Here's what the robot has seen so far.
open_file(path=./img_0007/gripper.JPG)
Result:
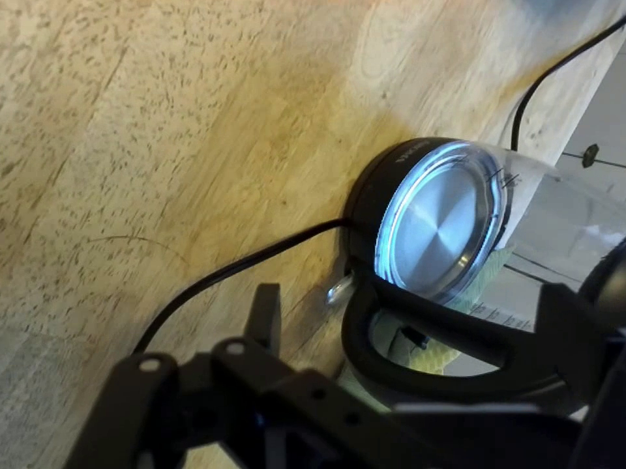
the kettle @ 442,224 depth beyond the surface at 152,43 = 13 centimeters
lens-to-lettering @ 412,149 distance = 36 centimeters
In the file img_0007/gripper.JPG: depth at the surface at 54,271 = 28 centimeters
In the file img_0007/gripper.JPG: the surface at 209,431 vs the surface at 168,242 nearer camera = the surface at 209,431
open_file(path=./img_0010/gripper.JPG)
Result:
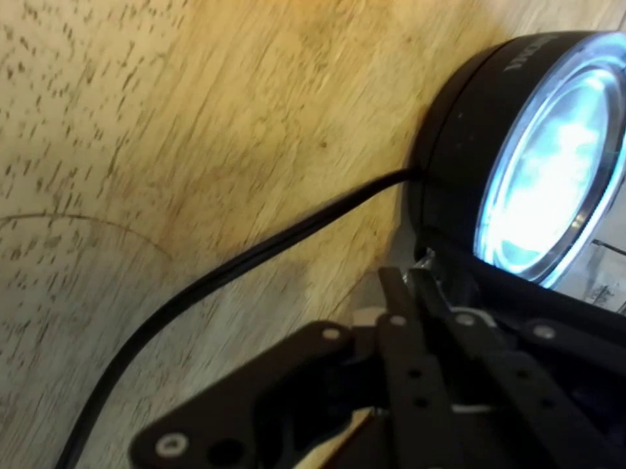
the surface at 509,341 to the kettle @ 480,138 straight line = 12 centimeters
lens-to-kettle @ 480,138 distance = 21 centimeters
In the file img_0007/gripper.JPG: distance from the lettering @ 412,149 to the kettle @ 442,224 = 7 centimeters
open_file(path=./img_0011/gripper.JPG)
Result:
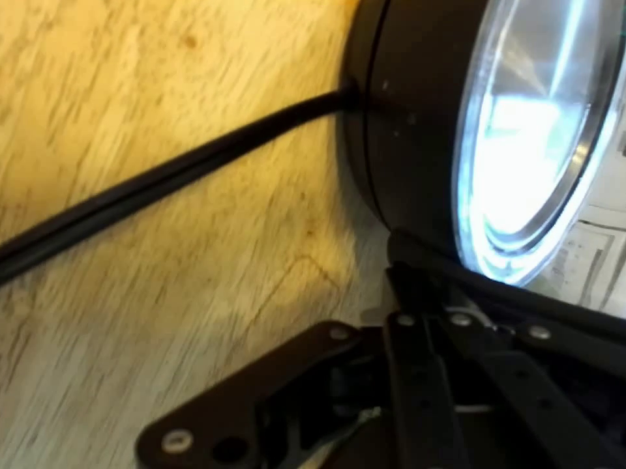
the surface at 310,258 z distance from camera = 19 centimeters
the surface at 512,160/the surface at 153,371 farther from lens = the surface at 512,160
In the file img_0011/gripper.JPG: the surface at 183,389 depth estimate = 16 centimeters
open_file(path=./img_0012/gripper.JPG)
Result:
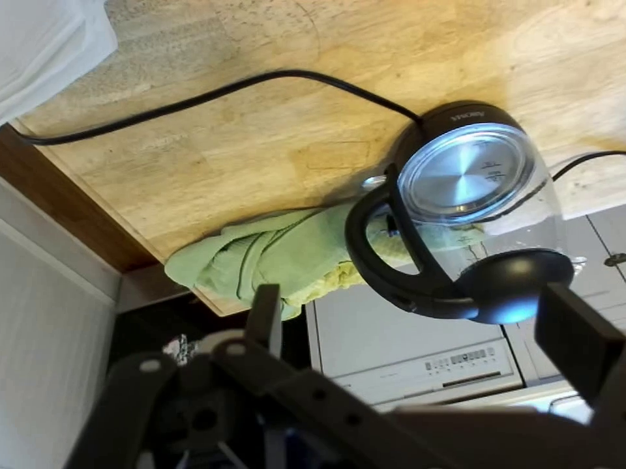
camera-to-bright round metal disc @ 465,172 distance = 52 centimeters
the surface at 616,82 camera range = 51 centimeters
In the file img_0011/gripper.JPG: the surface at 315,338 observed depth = 12 centimeters
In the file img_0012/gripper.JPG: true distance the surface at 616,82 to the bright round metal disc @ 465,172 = 18 centimeters
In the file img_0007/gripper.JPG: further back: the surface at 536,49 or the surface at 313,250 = the surface at 536,49
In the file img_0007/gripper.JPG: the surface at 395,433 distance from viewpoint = 8 centimeters
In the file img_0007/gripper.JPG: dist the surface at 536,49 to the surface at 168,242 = 40 centimeters
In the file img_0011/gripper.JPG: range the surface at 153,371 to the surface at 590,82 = 21 centimeters
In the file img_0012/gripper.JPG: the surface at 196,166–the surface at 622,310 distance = 136 centimeters
